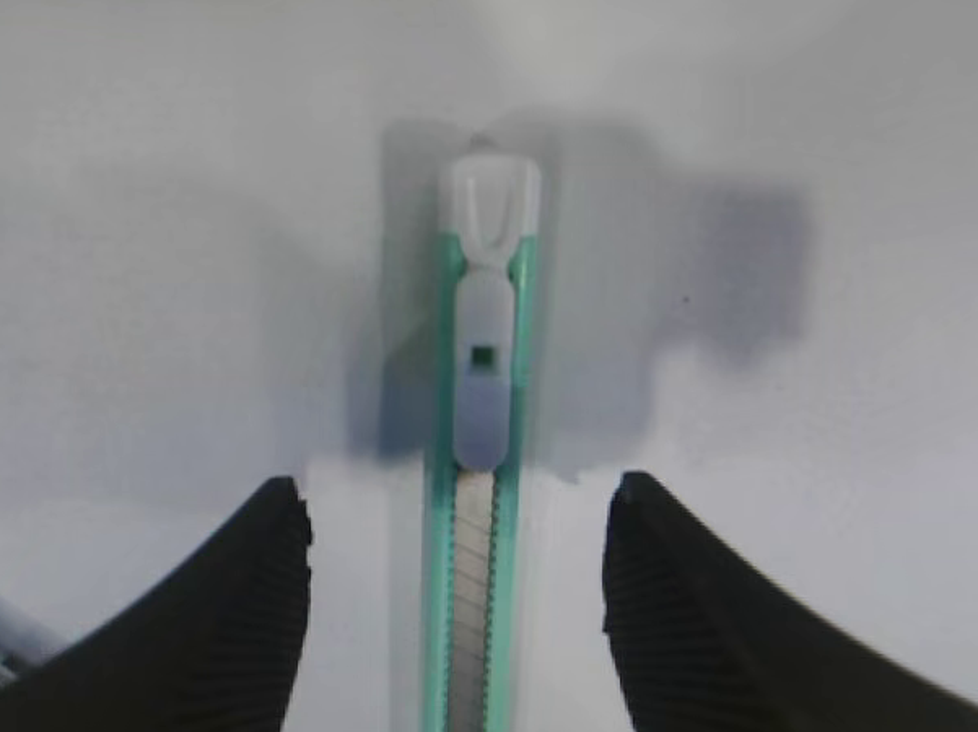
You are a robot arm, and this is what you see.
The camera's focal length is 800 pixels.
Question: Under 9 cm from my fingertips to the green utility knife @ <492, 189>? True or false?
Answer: true

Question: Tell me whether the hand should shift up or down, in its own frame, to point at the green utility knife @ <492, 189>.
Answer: up

